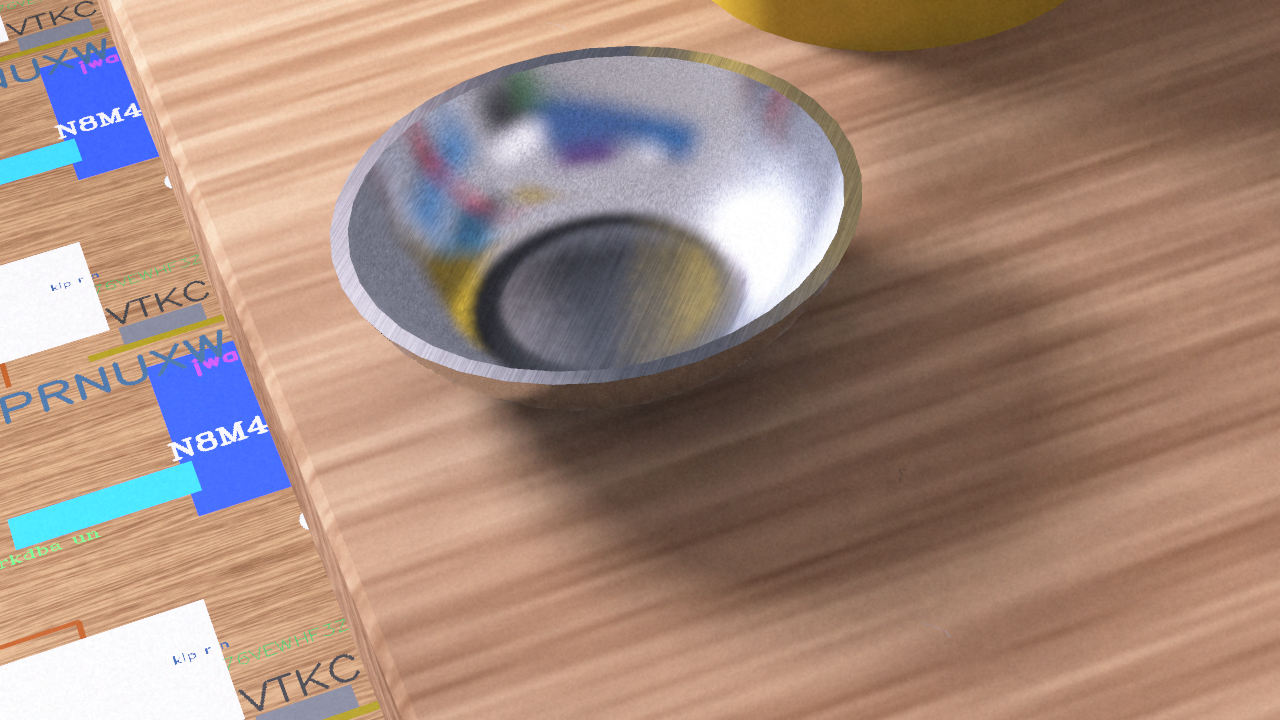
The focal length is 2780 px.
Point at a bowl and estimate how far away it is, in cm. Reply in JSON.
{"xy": [597, 224], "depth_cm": 48.9}
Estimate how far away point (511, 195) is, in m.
0.491
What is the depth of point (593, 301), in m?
0.473
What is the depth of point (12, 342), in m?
1.630
